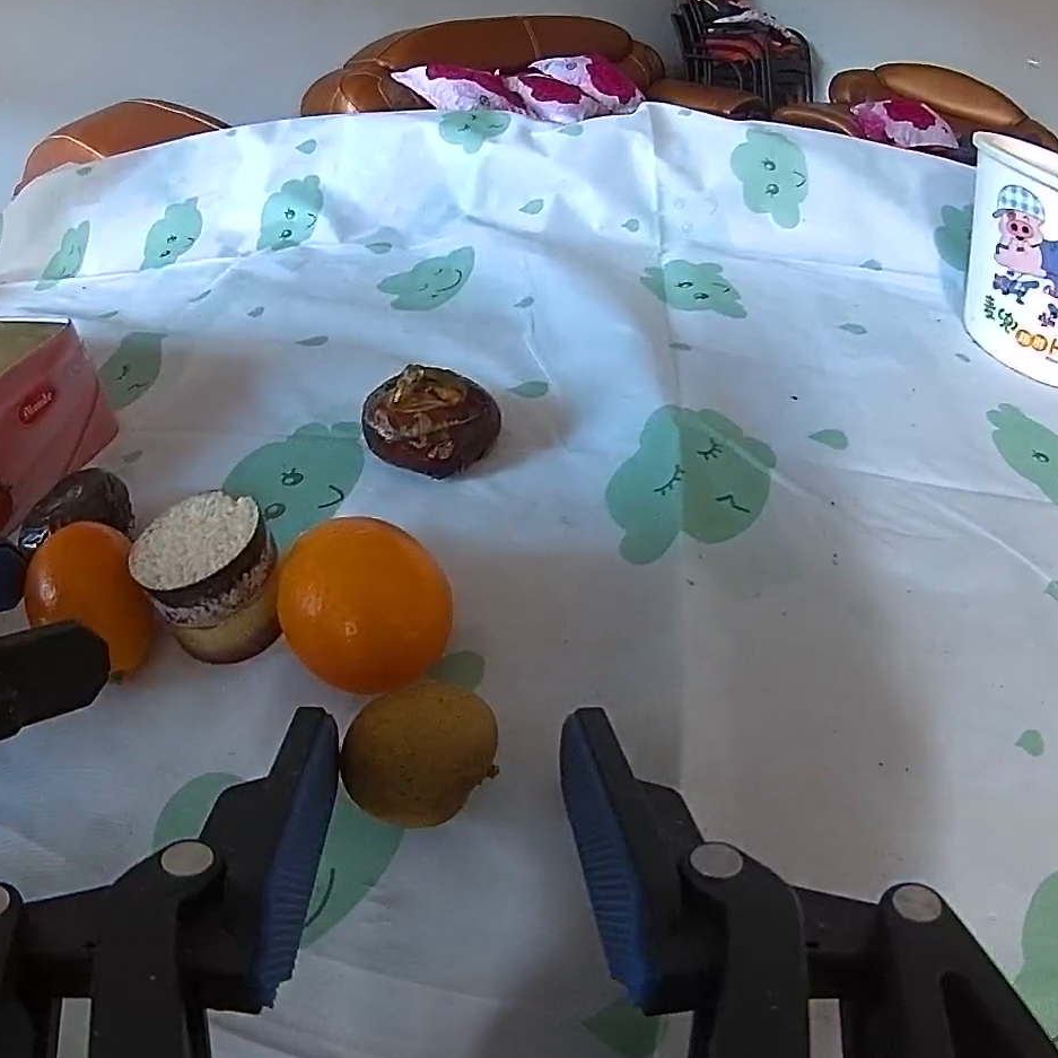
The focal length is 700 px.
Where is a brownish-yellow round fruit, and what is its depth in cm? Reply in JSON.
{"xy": [420, 746], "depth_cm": 11.3}
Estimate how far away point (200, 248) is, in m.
0.394
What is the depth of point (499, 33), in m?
2.446
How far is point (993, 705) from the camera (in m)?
0.121
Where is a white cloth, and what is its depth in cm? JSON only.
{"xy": [985, 635], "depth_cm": 13.5}
